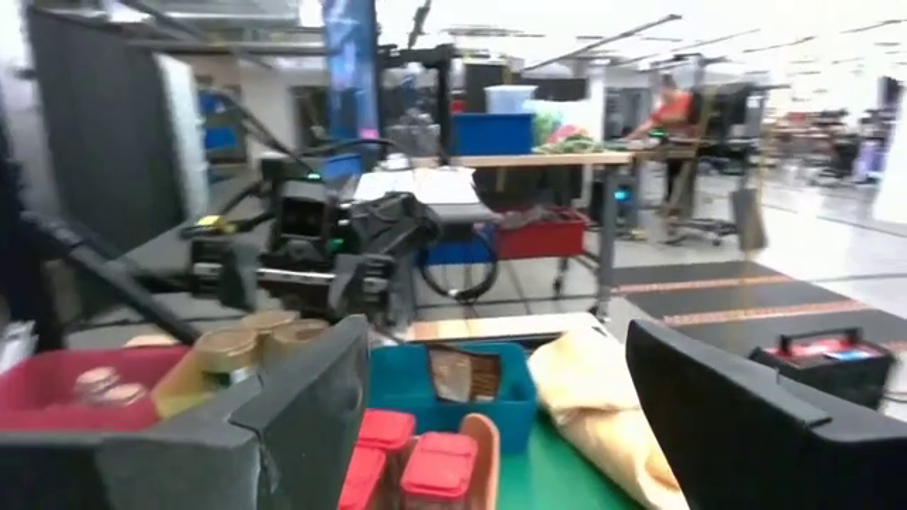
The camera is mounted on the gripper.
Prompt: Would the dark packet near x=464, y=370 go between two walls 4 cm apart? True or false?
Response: False

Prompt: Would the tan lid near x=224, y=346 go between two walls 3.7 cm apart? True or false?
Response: False

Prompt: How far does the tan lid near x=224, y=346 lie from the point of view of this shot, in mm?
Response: It's about 468 mm away.

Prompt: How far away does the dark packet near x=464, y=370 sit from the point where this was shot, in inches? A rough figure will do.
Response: The camera is 19 in from the dark packet near x=464, y=370.

